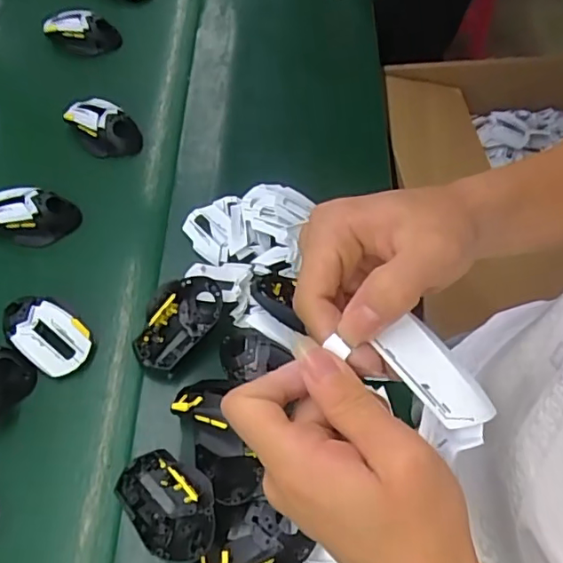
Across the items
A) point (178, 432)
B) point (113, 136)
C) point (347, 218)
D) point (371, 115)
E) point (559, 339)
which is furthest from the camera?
point (371, 115)

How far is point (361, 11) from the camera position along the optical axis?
0.971 m

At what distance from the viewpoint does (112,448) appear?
57.0cm

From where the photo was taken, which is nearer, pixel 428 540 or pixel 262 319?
pixel 428 540

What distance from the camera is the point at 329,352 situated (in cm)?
24.3

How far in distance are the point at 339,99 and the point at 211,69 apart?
230 mm

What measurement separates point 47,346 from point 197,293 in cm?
16.9

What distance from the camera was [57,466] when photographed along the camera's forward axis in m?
0.567

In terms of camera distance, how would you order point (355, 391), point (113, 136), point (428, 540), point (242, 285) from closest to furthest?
point (428, 540)
point (355, 391)
point (242, 285)
point (113, 136)

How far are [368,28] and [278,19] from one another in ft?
0.523

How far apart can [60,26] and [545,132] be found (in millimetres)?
856

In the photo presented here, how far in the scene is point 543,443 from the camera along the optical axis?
316mm

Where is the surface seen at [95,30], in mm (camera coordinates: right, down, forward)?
(-290, -391, 865)

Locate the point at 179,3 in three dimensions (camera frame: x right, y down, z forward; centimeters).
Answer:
(-17.5, -48.0, 95.8)

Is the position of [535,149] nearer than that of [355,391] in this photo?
No

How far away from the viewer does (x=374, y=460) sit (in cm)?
21.6

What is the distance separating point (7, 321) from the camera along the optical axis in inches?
24.01

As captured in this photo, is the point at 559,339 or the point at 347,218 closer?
the point at 347,218

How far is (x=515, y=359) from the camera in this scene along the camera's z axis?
1.212 ft

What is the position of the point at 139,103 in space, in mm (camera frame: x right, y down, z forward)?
(-268, -337, 1052)

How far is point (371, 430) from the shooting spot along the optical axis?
8.73 inches

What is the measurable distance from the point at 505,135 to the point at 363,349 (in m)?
0.885

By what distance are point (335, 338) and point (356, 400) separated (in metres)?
0.030
